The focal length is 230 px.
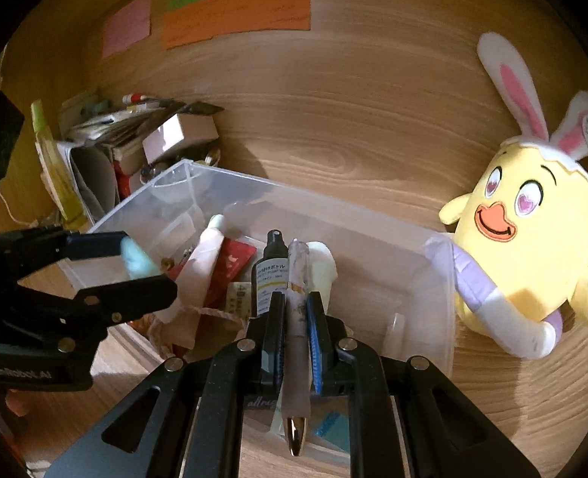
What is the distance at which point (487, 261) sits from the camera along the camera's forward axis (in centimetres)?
12.4

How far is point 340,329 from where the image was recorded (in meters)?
0.092

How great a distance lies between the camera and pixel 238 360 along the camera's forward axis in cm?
6.9

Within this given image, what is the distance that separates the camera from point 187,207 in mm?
239

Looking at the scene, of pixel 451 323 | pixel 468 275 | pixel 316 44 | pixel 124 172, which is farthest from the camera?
pixel 124 172

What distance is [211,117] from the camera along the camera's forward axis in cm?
26.5

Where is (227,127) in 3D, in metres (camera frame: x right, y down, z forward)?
(-0.087, -0.146, 0.272)

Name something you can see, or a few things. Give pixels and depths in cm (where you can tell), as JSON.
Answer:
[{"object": "dark spray bottle", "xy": [272, 271], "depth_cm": 16.1}, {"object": "white pen", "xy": [296, 293], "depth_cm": 12.6}, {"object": "clear plastic bin", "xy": [443, 293]}]

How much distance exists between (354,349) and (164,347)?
11.4 cm

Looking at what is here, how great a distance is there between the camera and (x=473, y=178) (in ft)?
0.662

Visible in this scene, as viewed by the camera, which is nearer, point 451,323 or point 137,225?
point 451,323

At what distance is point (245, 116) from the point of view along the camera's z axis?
25.5 centimetres

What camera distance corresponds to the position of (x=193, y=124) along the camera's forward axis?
0.233 meters

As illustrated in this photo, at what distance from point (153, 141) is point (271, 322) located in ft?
0.849

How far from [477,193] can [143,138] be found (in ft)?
1.239

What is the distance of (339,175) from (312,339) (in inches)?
8.74

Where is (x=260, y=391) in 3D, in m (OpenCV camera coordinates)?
(-0.011, 0.052, 0.066)

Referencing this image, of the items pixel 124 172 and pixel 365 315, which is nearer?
pixel 365 315
